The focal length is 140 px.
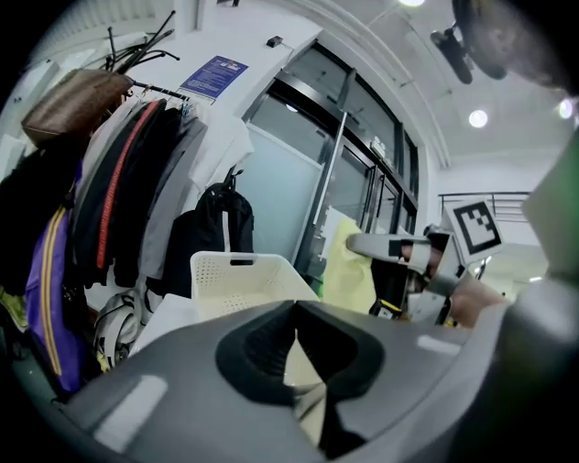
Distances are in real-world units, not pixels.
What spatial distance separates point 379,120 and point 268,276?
11.415ft

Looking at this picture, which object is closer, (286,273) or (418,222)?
(286,273)

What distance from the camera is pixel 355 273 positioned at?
180 mm

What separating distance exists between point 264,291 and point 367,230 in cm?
169.6

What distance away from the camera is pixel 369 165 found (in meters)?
1.720

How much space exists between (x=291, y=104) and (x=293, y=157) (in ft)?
2.394

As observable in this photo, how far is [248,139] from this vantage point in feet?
2.060

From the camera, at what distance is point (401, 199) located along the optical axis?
81.87 inches

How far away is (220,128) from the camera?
549mm

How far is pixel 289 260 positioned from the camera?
1320 mm

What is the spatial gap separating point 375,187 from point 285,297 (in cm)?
200.5

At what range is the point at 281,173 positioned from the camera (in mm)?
1235

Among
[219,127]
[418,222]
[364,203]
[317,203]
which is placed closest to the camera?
[219,127]

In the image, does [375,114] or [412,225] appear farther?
[412,225]

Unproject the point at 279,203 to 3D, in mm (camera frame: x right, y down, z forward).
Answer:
(-88, -252, 1247)

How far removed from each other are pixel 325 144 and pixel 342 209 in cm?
83.3

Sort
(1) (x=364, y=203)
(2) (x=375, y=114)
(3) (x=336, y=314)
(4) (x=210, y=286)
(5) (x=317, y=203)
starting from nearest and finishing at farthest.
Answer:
1. (3) (x=336, y=314)
2. (4) (x=210, y=286)
3. (5) (x=317, y=203)
4. (1) (x=364, y=203)
5. (2) (x=375, y=114)

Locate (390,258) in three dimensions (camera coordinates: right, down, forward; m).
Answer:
(0.119, 0.031, 0.139)

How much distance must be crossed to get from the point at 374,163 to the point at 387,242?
7.334 feet

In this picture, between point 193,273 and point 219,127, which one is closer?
point 193,273

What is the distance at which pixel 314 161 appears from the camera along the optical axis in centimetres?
139.4

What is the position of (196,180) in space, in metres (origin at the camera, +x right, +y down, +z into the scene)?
(-0.387, -0.213, 0.496)

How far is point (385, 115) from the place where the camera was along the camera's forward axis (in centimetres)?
218.4
